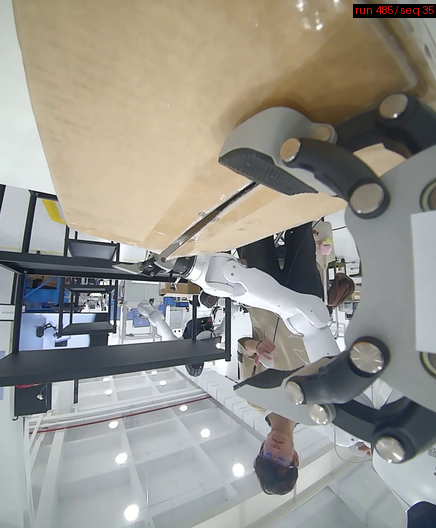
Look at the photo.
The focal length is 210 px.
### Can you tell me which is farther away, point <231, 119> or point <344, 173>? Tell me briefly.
Point <231, 119> lies farther out.

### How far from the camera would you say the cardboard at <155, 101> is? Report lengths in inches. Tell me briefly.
The cardboard at <155, 101> sits about 3.2 in away.

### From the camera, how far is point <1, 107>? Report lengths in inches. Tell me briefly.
9.7 in from the camera.

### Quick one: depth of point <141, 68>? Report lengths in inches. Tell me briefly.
2.7 in, roughly.

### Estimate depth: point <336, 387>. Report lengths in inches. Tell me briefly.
Somewhere near 2.5 in.

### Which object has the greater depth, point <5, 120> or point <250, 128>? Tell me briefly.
Point <5, 120> is deeper.

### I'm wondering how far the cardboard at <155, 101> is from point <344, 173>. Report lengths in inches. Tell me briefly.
About 2.9 in, straight-line.

